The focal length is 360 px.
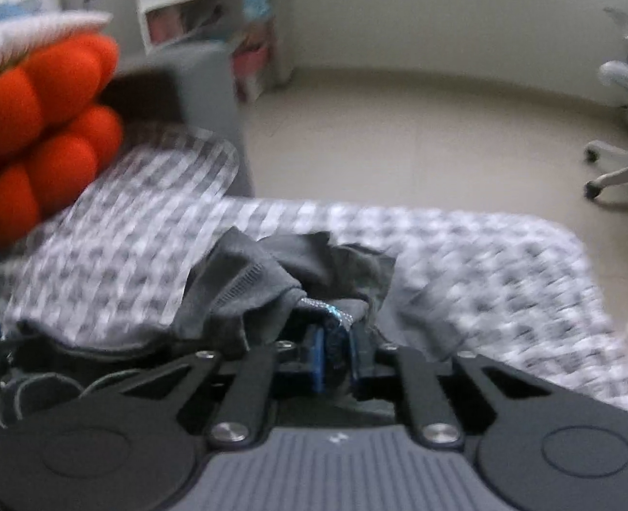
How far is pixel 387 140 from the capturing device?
135.9cm

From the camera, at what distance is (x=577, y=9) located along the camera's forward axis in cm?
117.3

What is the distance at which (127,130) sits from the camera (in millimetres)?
596

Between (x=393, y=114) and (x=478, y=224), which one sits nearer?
(x=478, y=224)

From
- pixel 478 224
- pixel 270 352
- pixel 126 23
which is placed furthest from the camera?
pixel 126 23

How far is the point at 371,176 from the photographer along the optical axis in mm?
1186

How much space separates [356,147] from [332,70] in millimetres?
883

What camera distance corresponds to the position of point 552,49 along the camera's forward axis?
1397 mm

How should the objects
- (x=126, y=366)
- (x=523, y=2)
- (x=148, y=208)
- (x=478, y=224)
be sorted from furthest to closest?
(x=523, y=2), (x=148, y=208), (x=478, y=224), (x=126, y=366)

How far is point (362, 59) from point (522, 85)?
94.1cm

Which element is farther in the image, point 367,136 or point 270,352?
point 367,136

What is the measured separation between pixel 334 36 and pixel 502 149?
1163 mm

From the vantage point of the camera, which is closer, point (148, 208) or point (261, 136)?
point (148, 208)

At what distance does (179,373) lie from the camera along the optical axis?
3.34 inches

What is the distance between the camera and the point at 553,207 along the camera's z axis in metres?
0.980

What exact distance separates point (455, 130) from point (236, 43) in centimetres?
120.6

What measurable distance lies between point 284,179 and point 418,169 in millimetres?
467

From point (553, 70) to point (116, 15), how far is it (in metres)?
2.108

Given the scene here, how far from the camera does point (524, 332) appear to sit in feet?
0.809

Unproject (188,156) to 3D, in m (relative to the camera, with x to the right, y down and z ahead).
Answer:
(-0.222, -0.172, 0.591)

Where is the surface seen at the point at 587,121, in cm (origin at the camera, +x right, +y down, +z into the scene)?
(149.5, -72.8, 144.4)

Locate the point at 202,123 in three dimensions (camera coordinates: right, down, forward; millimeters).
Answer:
(-213, -247, 626)

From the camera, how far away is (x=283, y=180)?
121.5 cm
